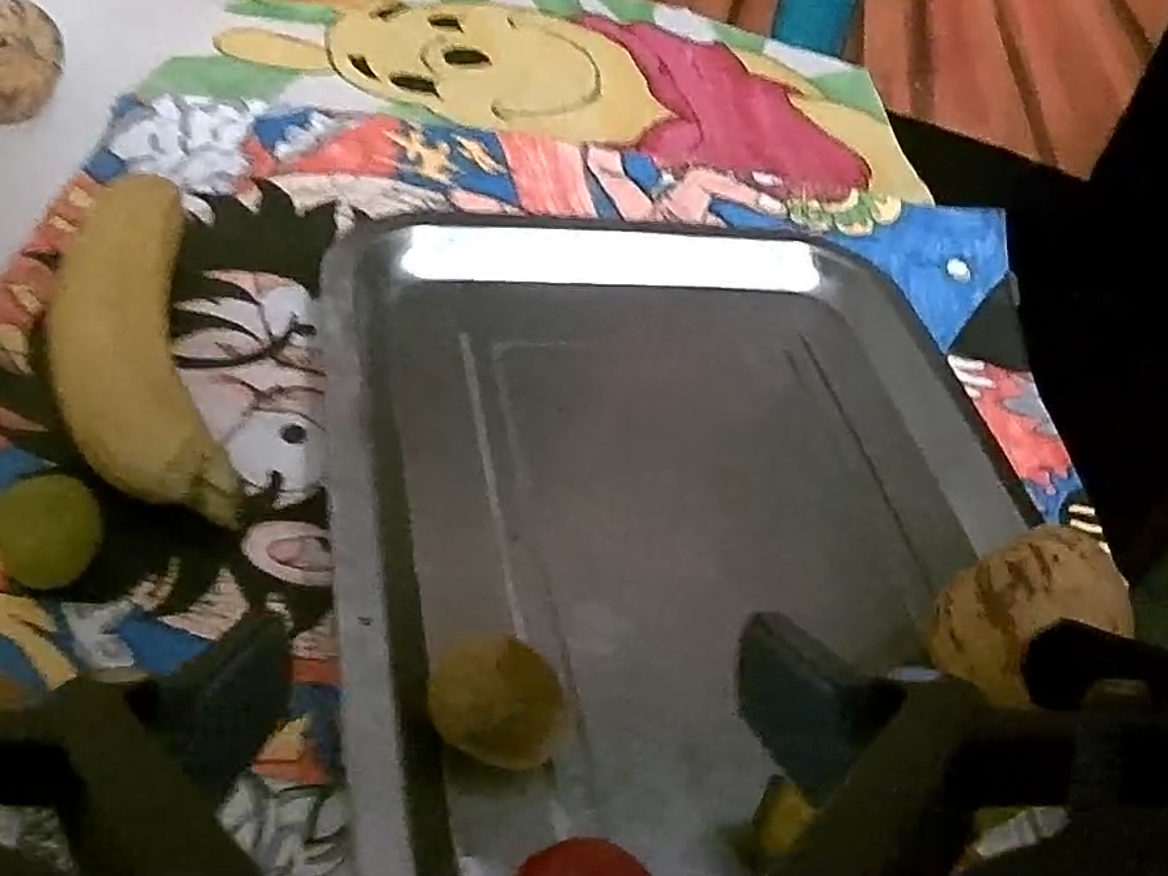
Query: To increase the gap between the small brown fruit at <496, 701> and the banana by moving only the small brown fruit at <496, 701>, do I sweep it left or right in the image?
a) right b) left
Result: a) right
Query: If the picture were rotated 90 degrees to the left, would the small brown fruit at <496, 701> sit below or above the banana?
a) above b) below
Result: a) above
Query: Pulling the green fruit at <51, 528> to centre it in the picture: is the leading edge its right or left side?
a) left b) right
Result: b) right
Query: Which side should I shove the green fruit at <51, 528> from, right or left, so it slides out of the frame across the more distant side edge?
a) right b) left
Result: b) left
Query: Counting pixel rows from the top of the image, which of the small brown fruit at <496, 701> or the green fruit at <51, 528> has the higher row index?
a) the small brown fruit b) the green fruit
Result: a) the small brown fruit
